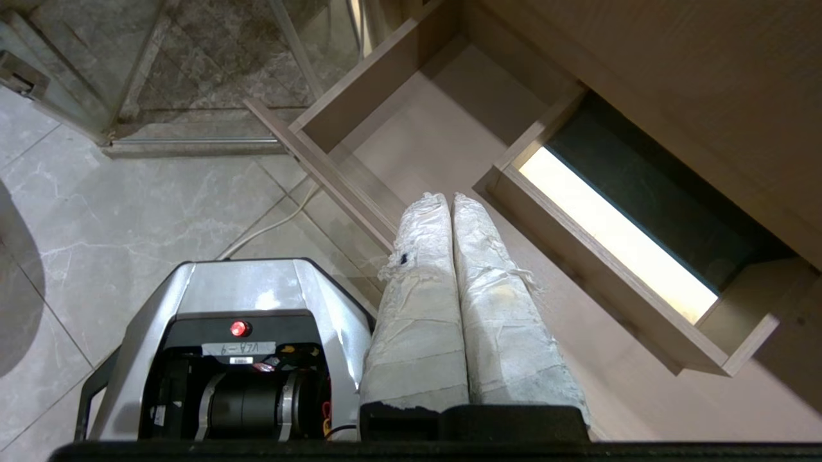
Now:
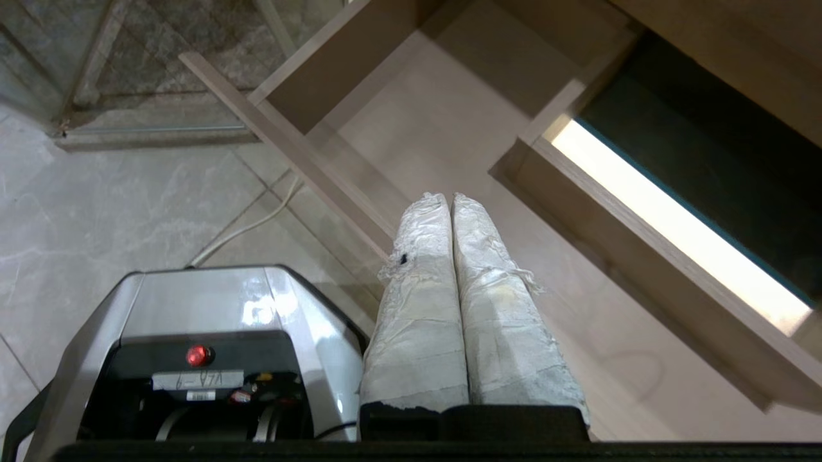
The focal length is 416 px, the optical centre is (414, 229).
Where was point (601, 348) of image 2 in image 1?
[555, 326]
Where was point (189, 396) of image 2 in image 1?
[231, 361]
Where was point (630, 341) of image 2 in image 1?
[578, 321]
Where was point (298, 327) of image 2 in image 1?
[319, 308]
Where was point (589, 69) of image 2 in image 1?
[551, 111]
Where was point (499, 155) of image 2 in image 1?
[480, 175]
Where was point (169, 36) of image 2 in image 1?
[201, 59]
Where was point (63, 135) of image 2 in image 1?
[110, 144]
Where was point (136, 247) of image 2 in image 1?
[172, 242]
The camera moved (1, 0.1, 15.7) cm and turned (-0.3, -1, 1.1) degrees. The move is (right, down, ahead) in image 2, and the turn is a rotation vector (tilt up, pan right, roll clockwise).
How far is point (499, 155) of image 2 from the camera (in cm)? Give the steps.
In image 1: (480, 175)
Lens distortion: small
With the camera's turn undone = (480, 175) rotated by (0.3, 1, -1.1) degrees = (486, 171)
Disparity in y = 171 − 155 = 16 px
Pixels from centre = 171 − 229 = -58 px
Depth = (focal length × move down − pixels from centre × move ahead) ÷ disparity = (416 × 0.1 − (-58) × 15.7) ÷ 16 = (41.6 − (-910.6)) ÷ 16 = 952.2 ÷ 16 = 59.5 cm
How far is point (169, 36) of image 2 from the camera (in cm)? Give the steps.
In image 1: (201, 59)
Lens distortion: small
With the camera's turn undone = (201, 59) rotated by (0.3, 1, -1.1) degrees = (206, 62)
Disparity in x = 206 − 169 = 37 px
Pixels from centre = 206 − 414 = -208 px
Depth = (focal length × move right − pixels from centre × move ahead) ÷ disparity = (416 × 1 − (-208) × 15.7) ÷ 37 = (416 − (-3265.6)) ÷ 37 = 3681.6 ÷ 37 = 99.5 cm
